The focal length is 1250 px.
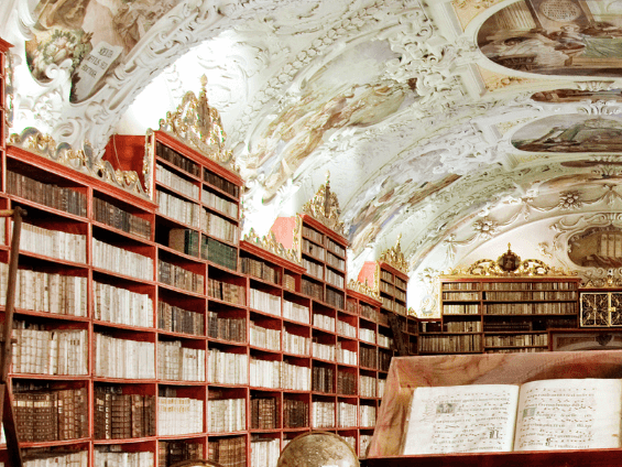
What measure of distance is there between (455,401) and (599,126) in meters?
16.9

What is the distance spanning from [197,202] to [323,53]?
7.88 ft

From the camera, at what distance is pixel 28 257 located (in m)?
10.7

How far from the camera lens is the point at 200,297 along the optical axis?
14508 millimetres

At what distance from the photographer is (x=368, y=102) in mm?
17872

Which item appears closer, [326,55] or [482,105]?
[326,55]

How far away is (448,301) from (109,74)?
18.9m

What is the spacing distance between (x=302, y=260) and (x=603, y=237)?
495 inches

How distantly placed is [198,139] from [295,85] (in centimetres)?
175

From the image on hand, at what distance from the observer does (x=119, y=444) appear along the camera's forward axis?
479 inches

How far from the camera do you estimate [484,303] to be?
2975 centimetres

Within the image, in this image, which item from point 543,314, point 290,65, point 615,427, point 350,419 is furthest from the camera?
point 543,314

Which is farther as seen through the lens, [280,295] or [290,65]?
[280,295]

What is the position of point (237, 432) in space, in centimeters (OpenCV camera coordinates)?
(-90, 244, 1548)

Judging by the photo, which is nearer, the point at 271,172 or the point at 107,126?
the point at 107,126

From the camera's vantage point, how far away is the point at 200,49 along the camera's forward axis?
48.1 feet

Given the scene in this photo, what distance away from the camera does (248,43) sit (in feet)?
48.3

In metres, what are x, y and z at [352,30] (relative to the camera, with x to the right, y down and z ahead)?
(0.50, -2.41, 14.92)

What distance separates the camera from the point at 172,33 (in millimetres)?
12452

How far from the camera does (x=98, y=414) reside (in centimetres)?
1152

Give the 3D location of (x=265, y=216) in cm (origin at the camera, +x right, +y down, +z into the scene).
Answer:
(-62, -24, 1750)

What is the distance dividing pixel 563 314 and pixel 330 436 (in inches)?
714

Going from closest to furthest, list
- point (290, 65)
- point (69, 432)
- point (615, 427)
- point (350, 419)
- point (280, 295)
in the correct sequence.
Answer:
point (615, 427) → point (69, 432) → point (290, 65) → point (280, 295) → point (350, 419)
